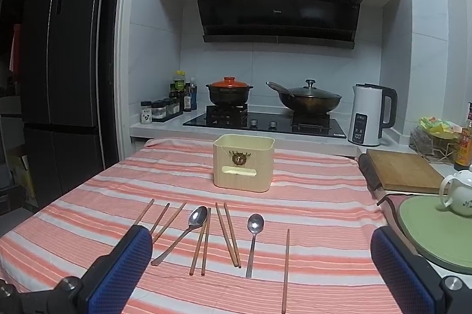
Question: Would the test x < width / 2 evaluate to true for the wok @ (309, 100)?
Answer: No

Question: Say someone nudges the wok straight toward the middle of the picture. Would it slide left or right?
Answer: Left

